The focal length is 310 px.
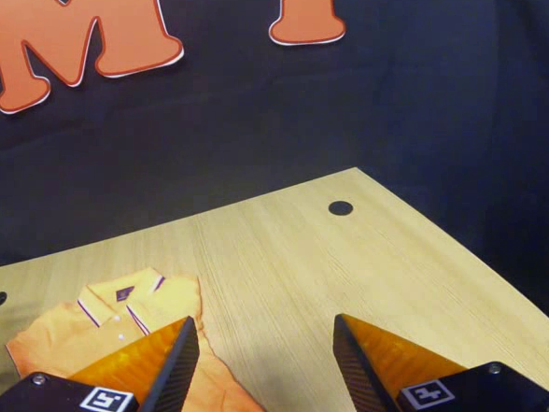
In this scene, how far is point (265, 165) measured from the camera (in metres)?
0.636

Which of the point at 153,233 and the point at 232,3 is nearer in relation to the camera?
the point at 232,3

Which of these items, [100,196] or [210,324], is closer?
[210,324]

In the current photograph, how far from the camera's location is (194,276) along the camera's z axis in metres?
0.492

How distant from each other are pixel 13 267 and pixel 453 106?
3.700 feet

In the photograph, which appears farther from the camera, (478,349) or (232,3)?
(232,3)

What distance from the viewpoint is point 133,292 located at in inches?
17.83

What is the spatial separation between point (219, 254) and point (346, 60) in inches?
19.18

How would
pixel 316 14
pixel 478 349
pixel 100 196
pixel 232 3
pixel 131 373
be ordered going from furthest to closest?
pixel 100 196 → pixel 316 14 → pixel 232 3 → pixel 478 349 → pixel 131 373

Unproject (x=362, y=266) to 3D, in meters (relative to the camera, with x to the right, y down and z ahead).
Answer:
(0.145, 0.113, 0.470)

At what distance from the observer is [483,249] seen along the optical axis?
2.245 feet

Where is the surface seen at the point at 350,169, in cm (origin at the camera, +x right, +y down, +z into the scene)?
(19.1, -10.2, 73.4)

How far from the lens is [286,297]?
0.438 metres

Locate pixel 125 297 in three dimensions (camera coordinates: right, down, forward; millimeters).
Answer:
(-252, 181, 452)

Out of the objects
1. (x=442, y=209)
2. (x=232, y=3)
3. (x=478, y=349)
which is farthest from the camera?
(x=442, y=209)

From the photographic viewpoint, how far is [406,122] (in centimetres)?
65.0

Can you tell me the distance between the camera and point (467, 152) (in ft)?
1.952

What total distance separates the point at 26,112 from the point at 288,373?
610 mm

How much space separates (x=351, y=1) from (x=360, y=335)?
1.925 ft

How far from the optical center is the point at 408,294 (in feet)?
1.322

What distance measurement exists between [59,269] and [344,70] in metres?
0.764

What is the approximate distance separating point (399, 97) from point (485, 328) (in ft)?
1.834

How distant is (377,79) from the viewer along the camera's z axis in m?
0.567
